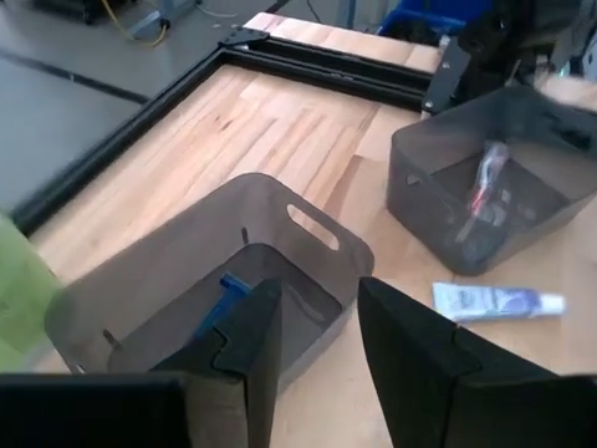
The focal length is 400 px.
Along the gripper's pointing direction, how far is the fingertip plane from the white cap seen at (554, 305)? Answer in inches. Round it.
8 inches.
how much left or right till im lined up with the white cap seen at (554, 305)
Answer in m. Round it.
Right by 0.21 metres.
